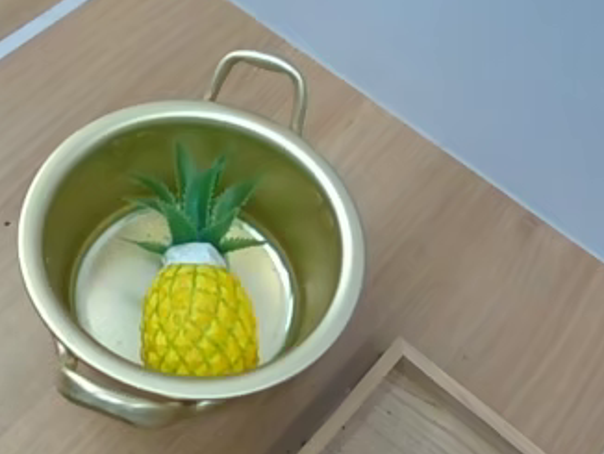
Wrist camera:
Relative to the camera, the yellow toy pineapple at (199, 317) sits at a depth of 34.3cm.
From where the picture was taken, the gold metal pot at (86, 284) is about 39.9cm away.
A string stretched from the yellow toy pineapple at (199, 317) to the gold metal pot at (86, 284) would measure 8.6cm.
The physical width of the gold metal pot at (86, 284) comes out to 16.4cm.
